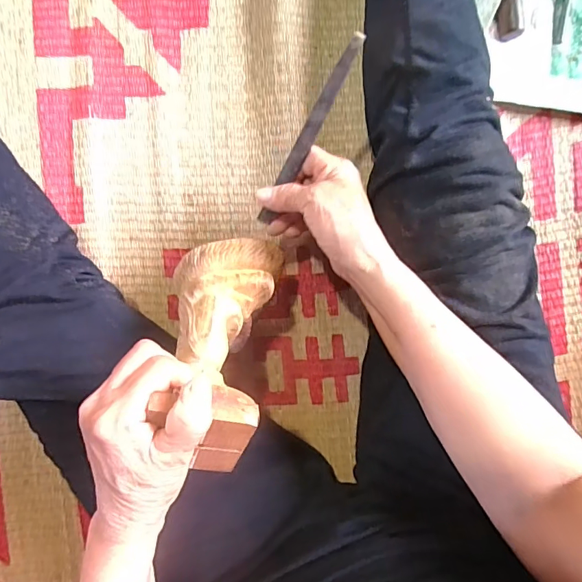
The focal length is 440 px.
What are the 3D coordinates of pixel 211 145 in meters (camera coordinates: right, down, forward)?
(-0.083, -0.150, 0.460)

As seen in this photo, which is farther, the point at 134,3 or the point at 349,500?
the point at 134,3

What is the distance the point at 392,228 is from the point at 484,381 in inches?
5.55

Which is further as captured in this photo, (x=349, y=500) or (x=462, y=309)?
(x=349, y=500)

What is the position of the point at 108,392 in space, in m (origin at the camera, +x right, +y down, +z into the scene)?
(-0.111, 0.062, 0.271)

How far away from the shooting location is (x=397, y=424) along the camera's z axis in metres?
0.362

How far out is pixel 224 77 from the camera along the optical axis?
45.5 cm

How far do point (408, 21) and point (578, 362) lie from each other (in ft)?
1.198

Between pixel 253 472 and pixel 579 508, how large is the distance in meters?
0.244

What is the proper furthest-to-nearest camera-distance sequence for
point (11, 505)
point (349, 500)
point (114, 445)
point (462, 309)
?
point (11, 505) → point (349, 500) → point (462, 309) → point (114, 445)

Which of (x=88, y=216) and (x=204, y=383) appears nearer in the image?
(x=204, y=383)

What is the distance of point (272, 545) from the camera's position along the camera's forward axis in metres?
0.370

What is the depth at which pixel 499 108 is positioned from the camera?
1.445 feet

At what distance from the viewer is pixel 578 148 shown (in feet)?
1.443

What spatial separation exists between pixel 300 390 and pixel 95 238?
0.267 m

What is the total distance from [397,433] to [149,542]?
19.9cm

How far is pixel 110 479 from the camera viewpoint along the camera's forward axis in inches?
10.27

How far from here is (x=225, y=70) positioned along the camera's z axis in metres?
0.454

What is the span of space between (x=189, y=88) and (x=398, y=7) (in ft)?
0.701

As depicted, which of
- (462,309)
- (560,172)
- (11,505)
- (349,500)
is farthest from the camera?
(11,505)

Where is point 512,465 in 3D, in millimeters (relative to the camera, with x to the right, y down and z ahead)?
(141, 112, 284)

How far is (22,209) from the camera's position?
1.329ft

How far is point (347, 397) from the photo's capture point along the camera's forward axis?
46.7 centimetres
